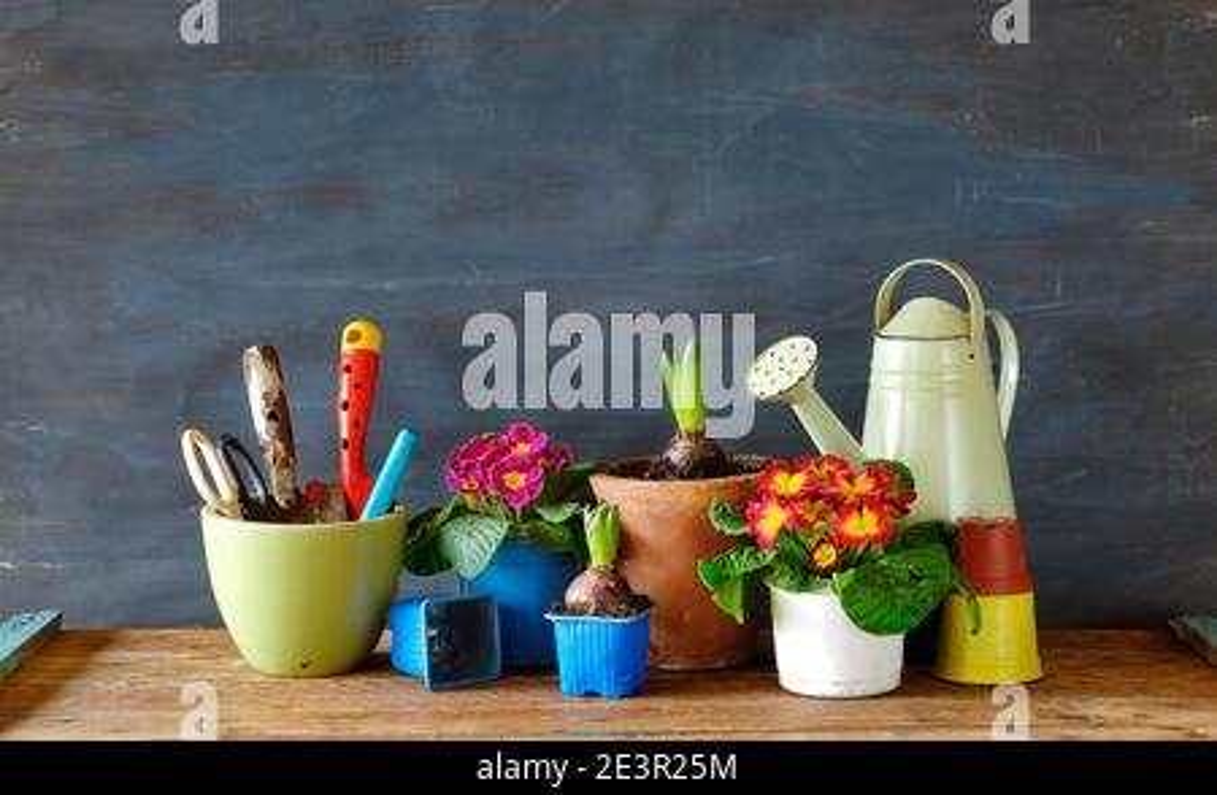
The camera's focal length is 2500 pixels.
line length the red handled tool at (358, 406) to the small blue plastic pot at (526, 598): 0.21 meters
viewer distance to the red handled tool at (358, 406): 2.01 meters
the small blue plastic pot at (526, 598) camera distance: 2.00 meters
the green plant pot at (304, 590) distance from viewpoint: 1.93 meters
